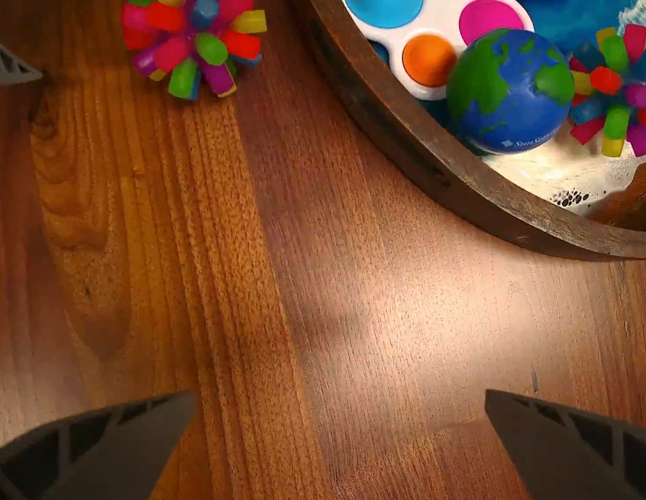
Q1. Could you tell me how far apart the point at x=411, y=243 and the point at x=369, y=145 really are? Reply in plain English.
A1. It comes to 6.5 centimeters.

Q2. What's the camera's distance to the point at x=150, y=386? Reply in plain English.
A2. Depth: 24.6 centimeters.

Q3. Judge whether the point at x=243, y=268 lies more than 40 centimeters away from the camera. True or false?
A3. false

